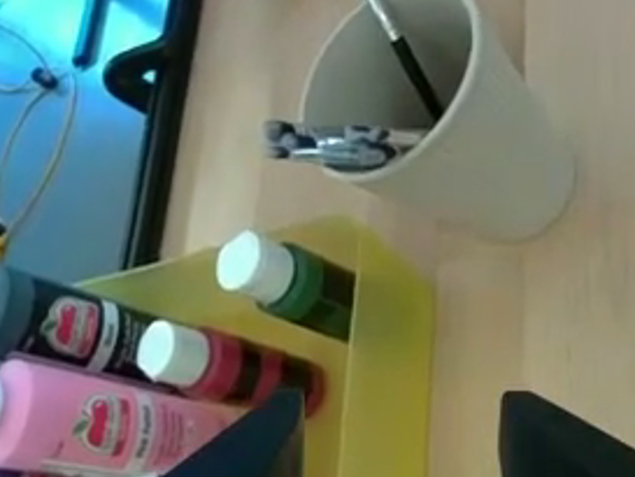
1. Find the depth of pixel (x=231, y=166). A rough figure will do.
526 millimeters from the camera.
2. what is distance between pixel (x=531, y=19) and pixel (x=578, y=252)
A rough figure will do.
Close to 133 millimeters.
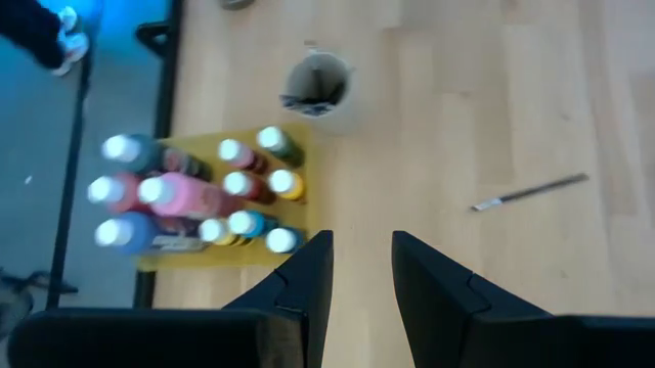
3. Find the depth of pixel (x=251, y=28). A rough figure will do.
562 millimeters from the camera.
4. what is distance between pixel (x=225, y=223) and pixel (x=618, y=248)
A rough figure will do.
Close to 473 millimeters.
